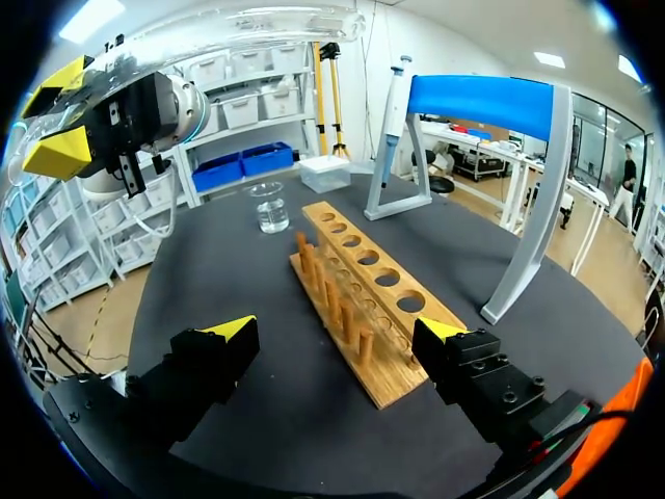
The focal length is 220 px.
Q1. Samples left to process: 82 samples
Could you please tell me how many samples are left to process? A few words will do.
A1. 82 samples

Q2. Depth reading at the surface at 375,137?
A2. around 248.8 cm

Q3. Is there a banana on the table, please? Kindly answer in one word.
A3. No

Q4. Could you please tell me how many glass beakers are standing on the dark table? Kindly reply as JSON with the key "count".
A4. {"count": 1}

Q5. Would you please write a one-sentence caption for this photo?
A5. A robot gripper reaches toward a wooden test tube rack on a dark table in a laboratory.

